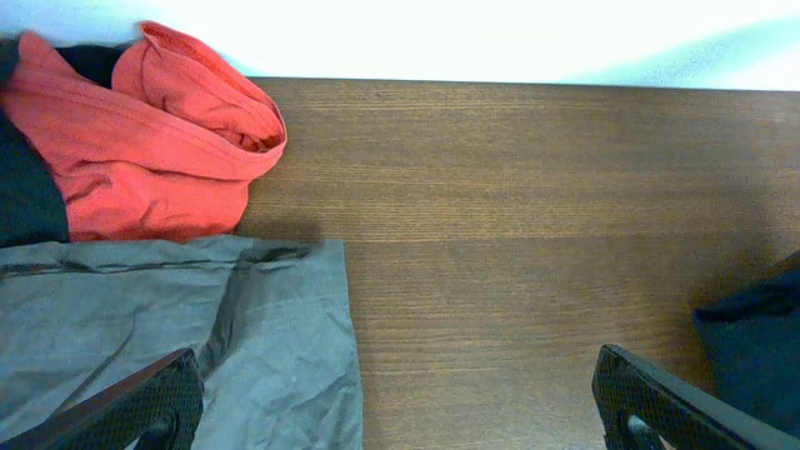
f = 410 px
<question>Relative to the gripper, how far over to the left or right is the grey garment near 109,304, in millimeters? Positive means right.</question>
<answer>-188</answer>
<question>Horizontal alignment with the navy cloth near 748,326 requires moving which way, left or right?</question>
<answer>right</answer>
<question>In order to align with the red cloth near 156,145, should the arm translate left or right?</question>
<answer>left</answer>
<question>how far ahead of the gripper tips is the navy cloth near 748,326 along its axis
[millimeters]</question>
<answer>190</answer>
<question>At what distance from the camera does the grey garment appear, in millimeters?</question>
<answer>260</answer>
